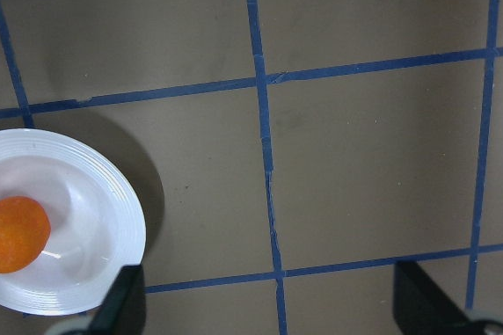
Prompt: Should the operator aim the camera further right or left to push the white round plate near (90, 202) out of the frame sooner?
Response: right

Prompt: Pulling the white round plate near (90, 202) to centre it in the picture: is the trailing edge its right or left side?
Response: left

